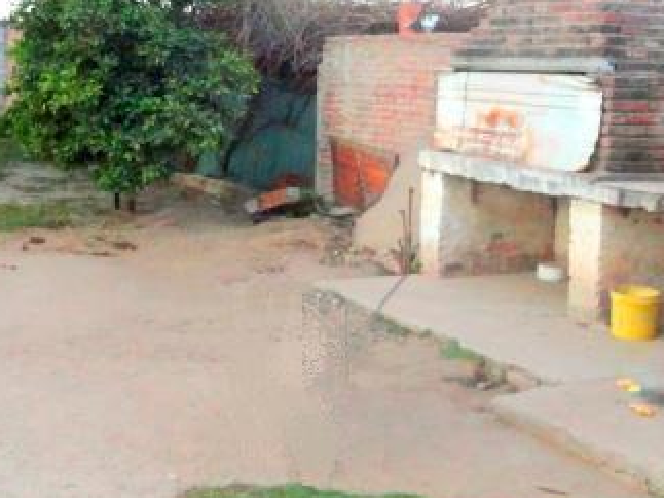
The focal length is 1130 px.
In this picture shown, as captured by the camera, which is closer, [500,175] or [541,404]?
[541,404]

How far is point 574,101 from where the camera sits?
24.4 feet

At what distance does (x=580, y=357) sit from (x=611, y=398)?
2.61 feet

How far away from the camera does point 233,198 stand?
12236 mm

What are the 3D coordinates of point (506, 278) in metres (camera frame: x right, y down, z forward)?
(1.30, 0.21, 8.88)

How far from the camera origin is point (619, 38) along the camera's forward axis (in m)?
7.37

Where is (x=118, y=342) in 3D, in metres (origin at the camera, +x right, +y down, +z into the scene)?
(-1.34, 0.59, 7.10)

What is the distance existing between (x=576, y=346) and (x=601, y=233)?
0.78 m

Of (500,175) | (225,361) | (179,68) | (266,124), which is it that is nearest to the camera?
(225,361)

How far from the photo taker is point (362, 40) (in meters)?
10.9

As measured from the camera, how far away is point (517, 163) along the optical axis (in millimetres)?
7951

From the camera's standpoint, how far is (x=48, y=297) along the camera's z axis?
26.9 feet

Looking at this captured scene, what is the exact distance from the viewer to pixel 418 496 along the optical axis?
4758 mm

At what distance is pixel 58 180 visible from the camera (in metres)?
14.5

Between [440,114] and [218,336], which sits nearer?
[218,336]

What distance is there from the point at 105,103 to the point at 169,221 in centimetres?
148

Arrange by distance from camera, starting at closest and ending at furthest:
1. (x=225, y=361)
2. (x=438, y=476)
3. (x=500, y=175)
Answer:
(x=438, y=476), (x=225, y=361), (x=500, y=175)

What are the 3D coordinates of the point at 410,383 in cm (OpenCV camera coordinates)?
(42, 73, 648)

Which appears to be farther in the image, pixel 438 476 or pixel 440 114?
pixel 440 114

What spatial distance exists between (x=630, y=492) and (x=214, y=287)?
445cm

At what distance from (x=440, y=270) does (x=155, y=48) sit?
3.51m

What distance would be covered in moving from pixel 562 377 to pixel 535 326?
1114mm

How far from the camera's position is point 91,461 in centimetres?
505
